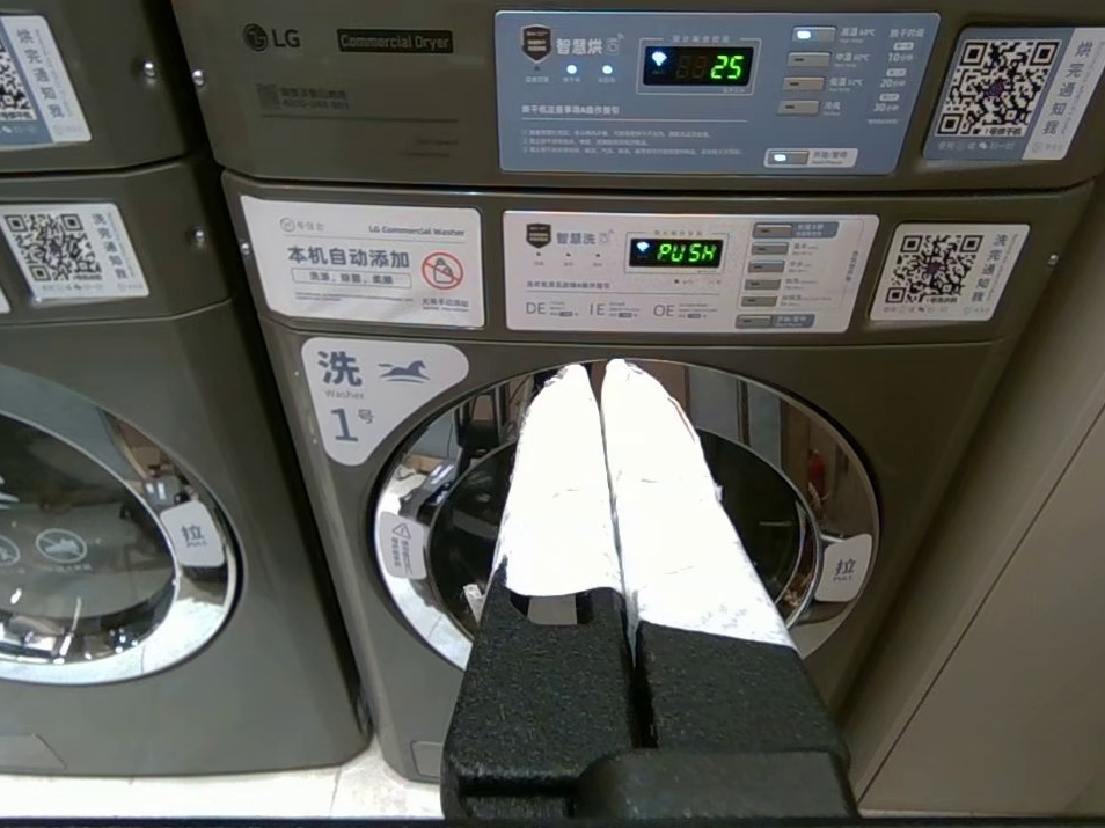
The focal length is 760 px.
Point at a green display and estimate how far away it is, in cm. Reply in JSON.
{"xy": [685, 253], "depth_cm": 56.7}
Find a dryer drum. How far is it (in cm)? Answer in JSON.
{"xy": [788, 470], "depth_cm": 71.4}
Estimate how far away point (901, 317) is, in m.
0.61
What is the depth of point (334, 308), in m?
0.62
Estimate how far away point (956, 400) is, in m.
0.67
